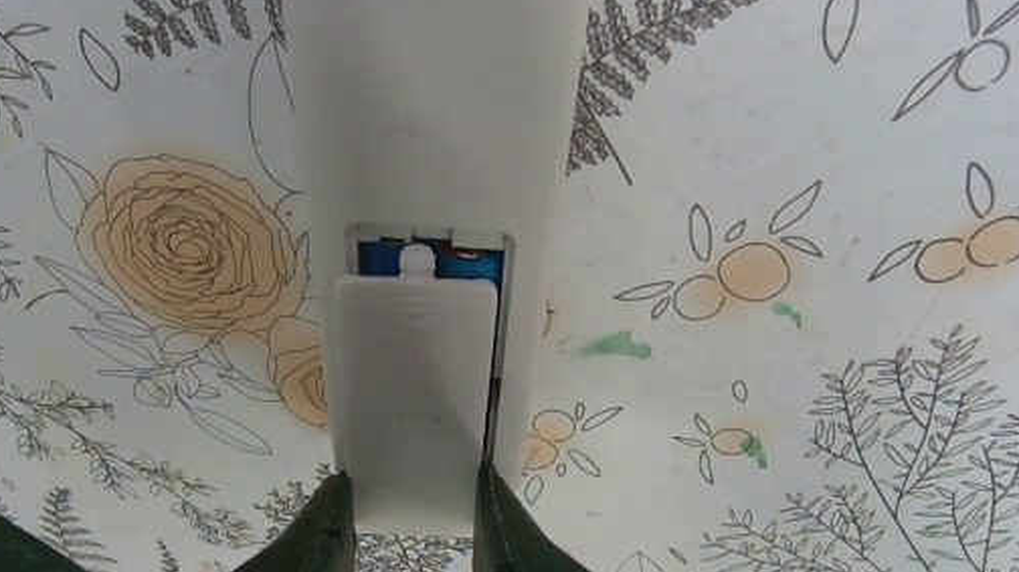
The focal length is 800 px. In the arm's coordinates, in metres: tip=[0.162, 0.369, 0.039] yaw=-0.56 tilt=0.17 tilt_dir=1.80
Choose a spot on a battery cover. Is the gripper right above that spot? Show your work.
Battery cover: at (411, 380)
Spot straight below the gripper: (418, 489)
Offset right in the image ~ 0.000 m
Offset up in the image ~ 0.028 m
Image right, in the arm's axes = (cos(yaw), sin(yaw)) = (cos(-0.56), sin(-0.56)) = (0.847, -0.531)
Image up, in the arm's axes = (-sin(yaw), cos(yaw)) = (0.531, 0.847)
Move = offset right * image right + offset up * image up = 0.000 * (0.847, -0.531) + 0.028 * (0.531, 0.847) = (0.015, 0.024) m
Goal = tip + move = (0.162, 0.369) + (0.015, 0.024) = (0.177, 0.393) m
Distance to move = sqrt(0.015**2 + 0.024**2) = 0.028 m
Lined up (within 0.02 m)? 0.028 >= 0.02, so no
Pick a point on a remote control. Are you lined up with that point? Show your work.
Remote control: at (425, 98)
Spot straight below the gripper: (418, 489)
Offset right in the image ~ 0.002 m
Offset up in the image ~ 0.076 m
Image right, in the arm's axes = (cos(yaw), sin(yaw)) = (cos(-0.56), sin(-0.56)) = (0.847, -0.531)
Image up, in the arm's axes = (-sin(yaw), cos(yaw)) = (0.531, 0.847)
Move = offset right * image right + offset up * image up = 0.002 * (0.847, -0.531) + 0.076 * (0.531, 0.847) = (0.042, 0.063) m
Goal = tip + move = (0.162, 0.369) + (0.042, 0.063) = (0.204, 0.432) m
Distance to move = sqrt(0.042**2 + 0.063**2) = 0.076 m
Lined up (within 0.02 m)? 0.076 >= 0.02, so no
